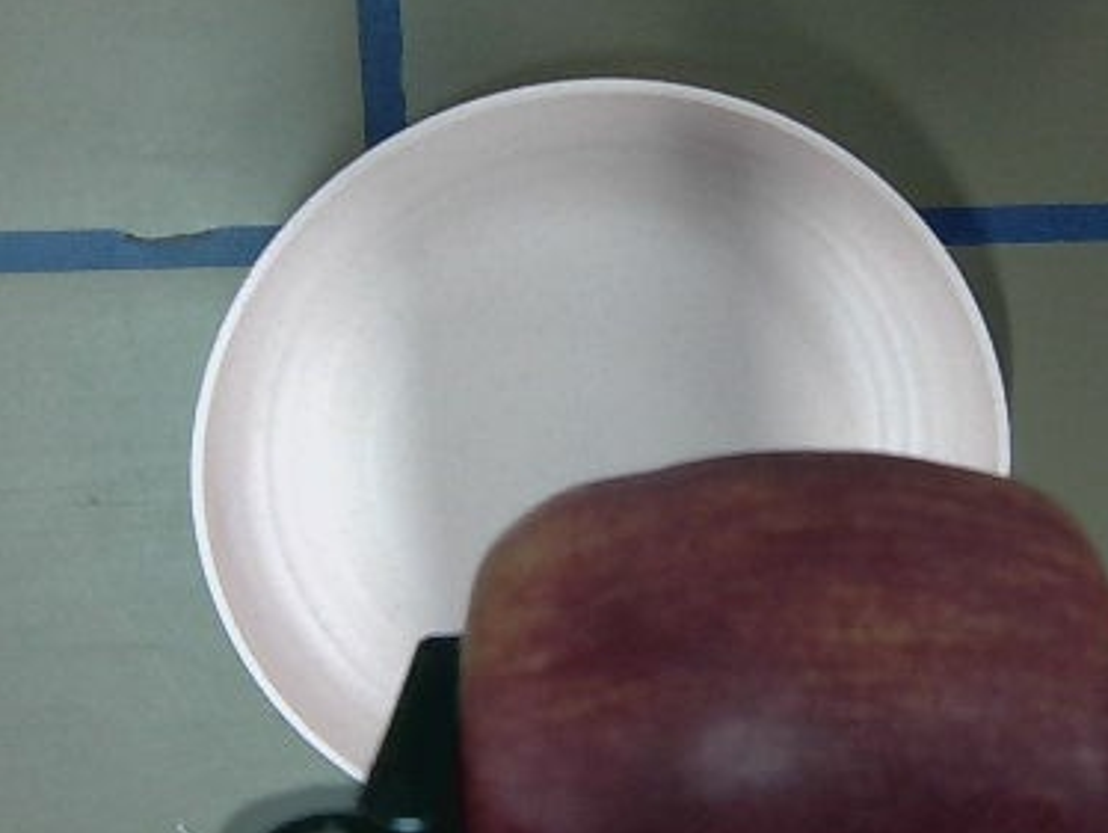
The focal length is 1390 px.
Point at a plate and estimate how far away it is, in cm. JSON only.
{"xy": [579, 280], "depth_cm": 34.3}
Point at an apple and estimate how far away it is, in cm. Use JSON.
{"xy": [810, 736], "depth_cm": 11.7}
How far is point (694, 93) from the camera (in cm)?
30.9
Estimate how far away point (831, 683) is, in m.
0.12
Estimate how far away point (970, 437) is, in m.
0.35
